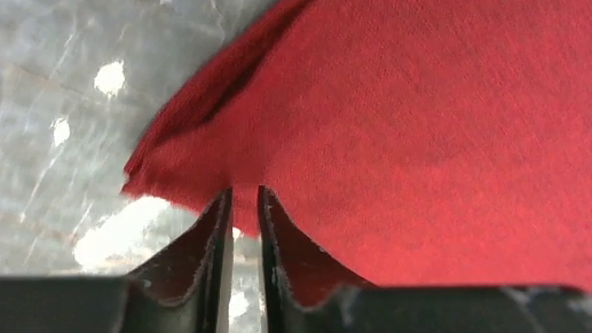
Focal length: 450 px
**Question:** What is the distance that the fingertips are from the cloth at pixel x=417, y=100 (inches)? Leave out the unit.
**Answer:** 2.5

